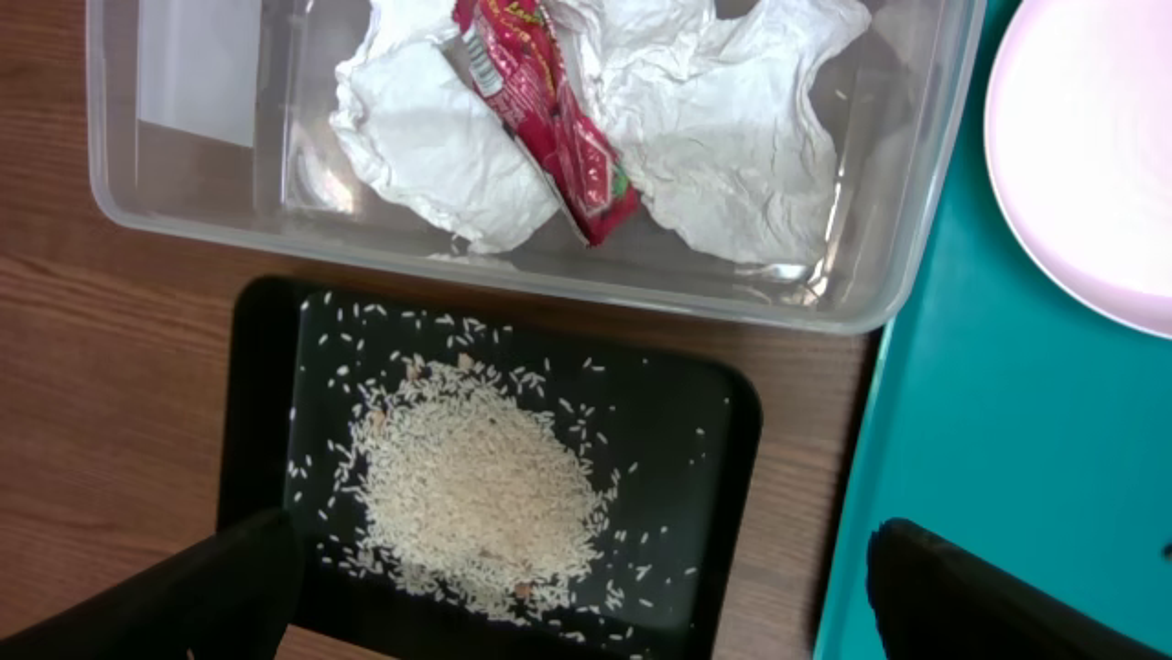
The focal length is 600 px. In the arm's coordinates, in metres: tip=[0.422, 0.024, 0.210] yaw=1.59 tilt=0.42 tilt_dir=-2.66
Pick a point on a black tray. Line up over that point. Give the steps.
Black tray: pixel (672, 395)
Where the gripper would land: (668, 367)
Offset right in the picture ≈ 0.002 m
Offset up in the picture ≈ -0.014 m
Picture right, in the arm's axes = (cos(yaw), sin(yaw)) = (cos(1.59), sin(1.59)) = (-0.019, 1.000)
Picture up, in the arm's axes = (-sin(yaw), cos(yaw)) = (-1.000, -0.019)
Move = offset right × picture right + offset up × picture up = 0.002 × (-0.019, 1.000) + (-0.014) × (-1.000, -0.019) = (0.014, 0.002) m
New position = tip + move = (0.422, 0.024) + (0.014, 0.002) = (0.436, 0.026) m
Distance to move = √(0.014² + 0.002²) = 0.014 m
Lined up to begin with (within 0.02 m)? 0.014 < 0.02, so yes
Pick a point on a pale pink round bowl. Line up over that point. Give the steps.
Pale pink round bowl: pixel (1081, 83)
Where the gripper would land: (668, 367)
Offset right in the picture ≈ 0.170 m
Offset up in the picture ≈ 0.127 m
Picture right, in the arm's axes = (cos(yaw), sin(yaw)) = (cos(1.59), sin(1.59)) = (-0.019, 1.000)
Picture up, in the arm's axes = (-sin(yaw), cos(yaw)) = (-1.000, -0.019)
Move = offset right × picture right + offset up × picture up = 0.170 × (-0.019, 1.000) + 0.127 × (-1.000, -0.019) = (-0.130, 0.168) m
New position = tip + move = (0.422, 0.024) + (-0.130, 0.168) = (0.292, 0.192) m
Distance to move = √((-0.130)² + 0.168²) = 0.212 m
Lined up to begin with (within 0.02 m)? 0.212 ≥ 0.02, so no
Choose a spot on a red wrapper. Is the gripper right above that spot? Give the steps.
Red wrapper: pixel (515, 54)
Where the gripper would land: (668, 367)
Offset right in the picture ≈ -0.069 m
Offset up in the picture ≈ 0.145 m
Picture right, in the arm's axes = (cos(yaw), sin(yaw)) = (cos(1.59), sin(1.59)) = (-0.019, 1.000)
Picture up, in the arm's axes = (-sin(yaw), cos(yaw)) = (-1.000, -0.019)
Move = offset right × picture right + offset up × picture up = -0.069 × (-0.019, 1.000) + 0.145 × (-1.000, -0.019) = (-0.144, -0.072) m
New position = tip + move = (0.422, 0.024) + (-0.144, -0.072) = (0.278, -0.048) m
Distance to move = √((-0.144)² + (-0.072)²) = 0.161 m
Lined up (within 0.02 m)? 0.161 ≥ 0.02, so no
